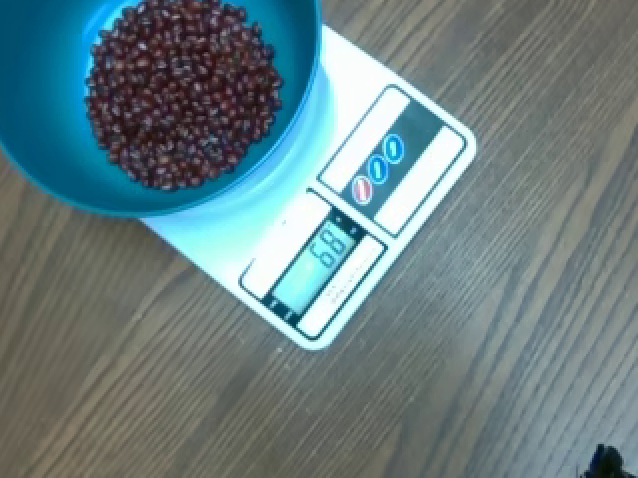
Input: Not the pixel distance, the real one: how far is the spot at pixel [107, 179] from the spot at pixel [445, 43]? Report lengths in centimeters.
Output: 20.9
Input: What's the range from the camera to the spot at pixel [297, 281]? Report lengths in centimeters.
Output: 36.3
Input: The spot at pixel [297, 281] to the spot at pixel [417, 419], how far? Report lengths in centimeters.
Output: 10.3
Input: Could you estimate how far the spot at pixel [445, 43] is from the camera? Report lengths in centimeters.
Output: 39.0
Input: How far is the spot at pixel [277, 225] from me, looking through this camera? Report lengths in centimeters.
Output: 36.5
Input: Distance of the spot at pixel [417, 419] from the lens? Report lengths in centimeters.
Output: 36.7
